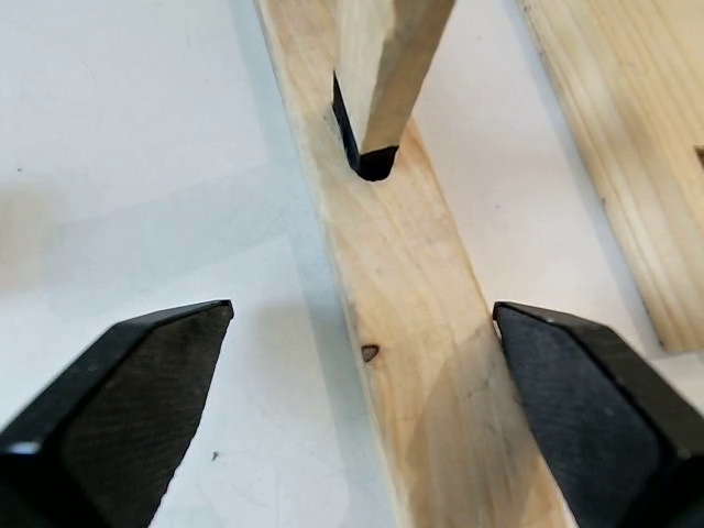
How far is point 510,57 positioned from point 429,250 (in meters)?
0.14

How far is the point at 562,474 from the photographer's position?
7.1cm

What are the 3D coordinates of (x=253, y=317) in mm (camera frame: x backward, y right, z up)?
(-111, -35, -10)

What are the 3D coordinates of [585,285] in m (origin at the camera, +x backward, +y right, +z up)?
(-0.138, 0.093, 0.001)

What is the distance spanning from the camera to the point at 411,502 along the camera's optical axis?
7.9cm

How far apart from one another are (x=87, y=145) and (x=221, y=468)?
0.400 ft

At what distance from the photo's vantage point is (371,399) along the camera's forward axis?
3.37 inches

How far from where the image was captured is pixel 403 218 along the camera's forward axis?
9.8 cm

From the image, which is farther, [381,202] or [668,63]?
[668,63]

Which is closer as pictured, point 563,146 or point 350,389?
point 350,389

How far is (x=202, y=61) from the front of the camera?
140 millimetres

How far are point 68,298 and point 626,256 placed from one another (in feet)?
0.69

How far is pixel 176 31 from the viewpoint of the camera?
0.464 ft

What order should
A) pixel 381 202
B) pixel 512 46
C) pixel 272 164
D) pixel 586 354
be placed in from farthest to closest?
pixel 512 46 → pixel 272 164 → pixel 381 202 → pixel 586 354

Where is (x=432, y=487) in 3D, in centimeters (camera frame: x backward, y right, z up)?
(-8.0, 1.8, -4.8)

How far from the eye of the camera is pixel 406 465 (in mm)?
81

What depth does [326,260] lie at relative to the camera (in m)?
0.12

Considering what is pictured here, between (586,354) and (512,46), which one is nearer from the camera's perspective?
(586,354)

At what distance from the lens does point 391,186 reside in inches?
3.94

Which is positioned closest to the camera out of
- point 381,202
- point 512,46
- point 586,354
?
point 586,354

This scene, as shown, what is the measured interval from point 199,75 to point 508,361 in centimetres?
15.8

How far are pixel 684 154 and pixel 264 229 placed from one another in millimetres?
168

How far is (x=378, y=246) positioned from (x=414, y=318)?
0.02 m
